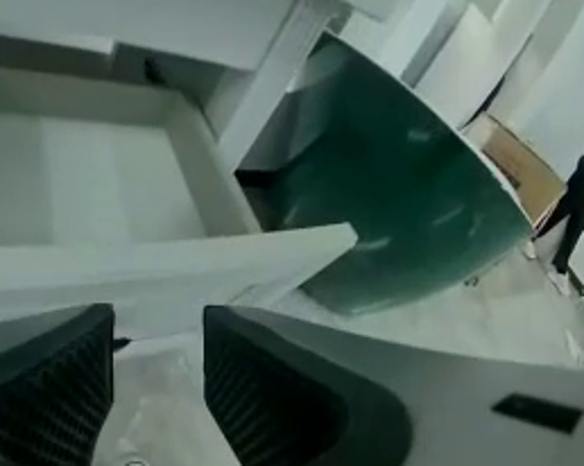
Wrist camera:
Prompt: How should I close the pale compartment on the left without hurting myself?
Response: push its front gently, fingers clear of the edges

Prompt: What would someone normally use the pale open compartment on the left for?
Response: storing things

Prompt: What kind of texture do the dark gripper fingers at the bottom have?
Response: ridged, with parallel grooves

Prompt: Which one is more in the foreground, the point at (125, 202) or the point at (329, 93)?
Response: the point at (125, 202)

